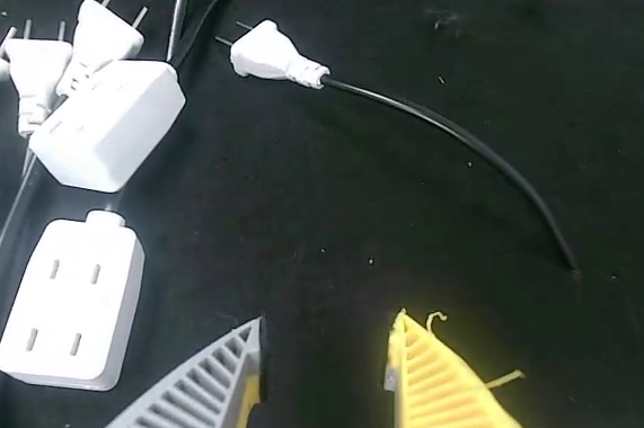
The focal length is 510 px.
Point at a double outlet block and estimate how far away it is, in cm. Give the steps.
Position in the image: (72, 301)
Opposite edges: (52, 385), (97, 210)
Apparent size = sqrt((97 - 52)**2 + (385 - 210)**2) = 181 px
Physical size ~ 5.5 cm
Distance = focal length * physical size / apparent size = 510 * 5.5 / 181 = 15.5 cm
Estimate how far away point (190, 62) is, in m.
0.223
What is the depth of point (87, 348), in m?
0.144
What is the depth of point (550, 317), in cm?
19.0
